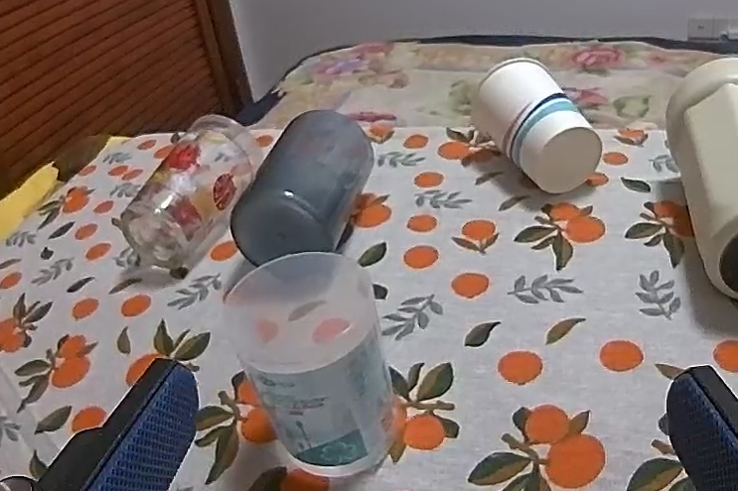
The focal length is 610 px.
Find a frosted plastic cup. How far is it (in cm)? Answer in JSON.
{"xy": [302, 315], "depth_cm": 21.9}
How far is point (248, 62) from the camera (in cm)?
252.8
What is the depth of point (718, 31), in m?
2.04
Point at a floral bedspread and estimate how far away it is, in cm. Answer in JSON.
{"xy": [401, 82], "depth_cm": 130.8}
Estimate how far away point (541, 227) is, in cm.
37.4
